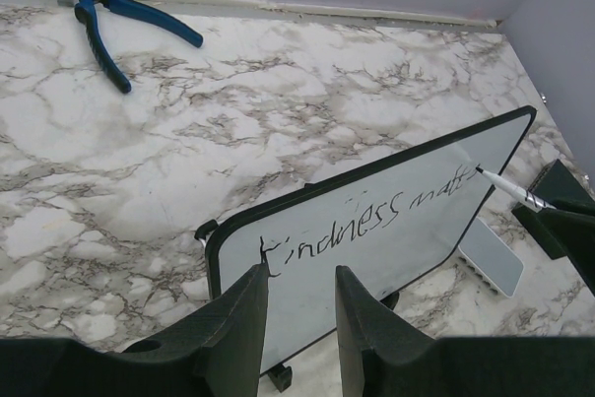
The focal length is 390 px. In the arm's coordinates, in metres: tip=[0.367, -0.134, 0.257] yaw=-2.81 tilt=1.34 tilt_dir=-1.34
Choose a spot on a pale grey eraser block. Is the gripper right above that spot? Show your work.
Pale grey eraser block: at (490, 255)
Spot straight below the gripper: (207, 351)
Offset right in the picture ≈ 0.344 m
Offset up in the picture ≈ 0.135 m
Picture right, in the arm's axes = (cos(yaw), sin(yaw)) = (cos(-2.81), sin(-2.81)) = (-0.946, -0.326)
Picture up, in the arm's axes = (-sin(yaw), cos(yaw)) = (0.326, -0.946)
Move = offset right × picture right + offset up × picture up = 0.344 × (-0.946, -0.326) + 0.135 × (0.326, -0.946) = (-0.281, -0.240) m
Target = tip + move = (0.367, -0.134) + (-0.281, -0.240) = (0.086, -0.374) m
Length of the move = √((-0.281)² + (-0.240)²) = 0.370 m
Lined up (within 0.02 m)? 0.370 ≥ 0.02, so no
